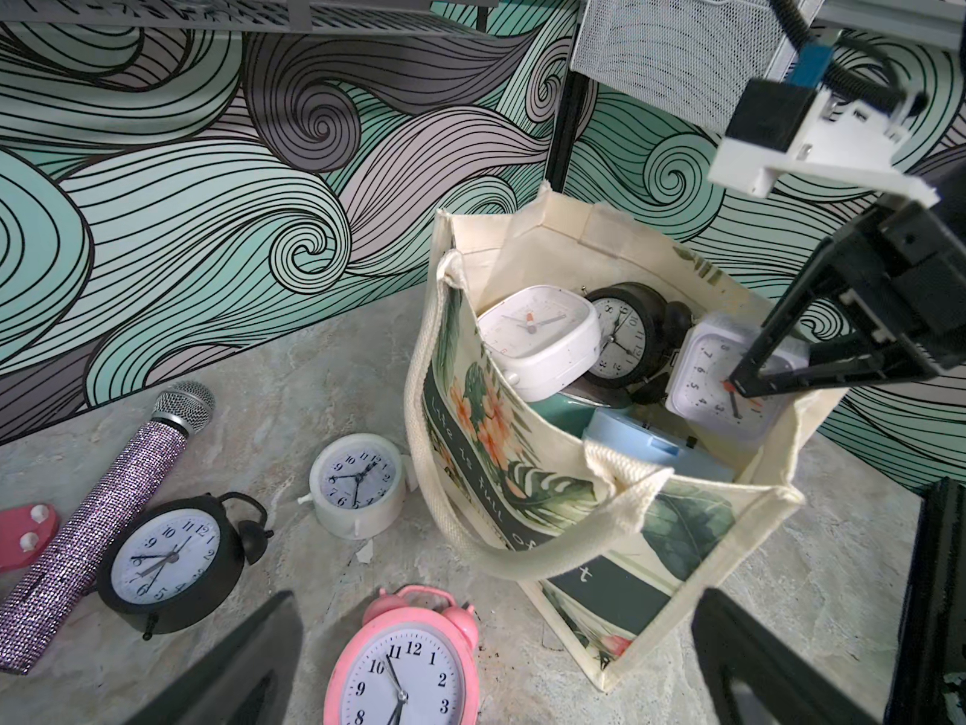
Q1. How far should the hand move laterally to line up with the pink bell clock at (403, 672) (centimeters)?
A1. 7.0 centimeters to the left

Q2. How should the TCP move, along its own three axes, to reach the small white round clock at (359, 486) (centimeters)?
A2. 13.1 centimeters to the left, 17.9 centimeters down, 23.6 centimeters forward

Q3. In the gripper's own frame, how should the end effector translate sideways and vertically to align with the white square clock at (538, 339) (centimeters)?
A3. 3.2 centimeters to the right, 3.7 centimeters down

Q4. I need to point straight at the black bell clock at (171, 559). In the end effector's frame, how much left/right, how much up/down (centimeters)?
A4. 25.7 centimeters to the left, 18.0 centimeters down

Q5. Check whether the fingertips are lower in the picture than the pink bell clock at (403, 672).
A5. no

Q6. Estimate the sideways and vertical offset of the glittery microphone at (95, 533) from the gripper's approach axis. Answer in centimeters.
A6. 32.7 centimeters to the left, 17.1 centimeters down

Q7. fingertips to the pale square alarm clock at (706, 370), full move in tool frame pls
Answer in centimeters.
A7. 14.1 centimeters to the right, 3.6 centimeters down, 18.2 centimeters forward

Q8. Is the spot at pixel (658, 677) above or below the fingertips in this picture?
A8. below

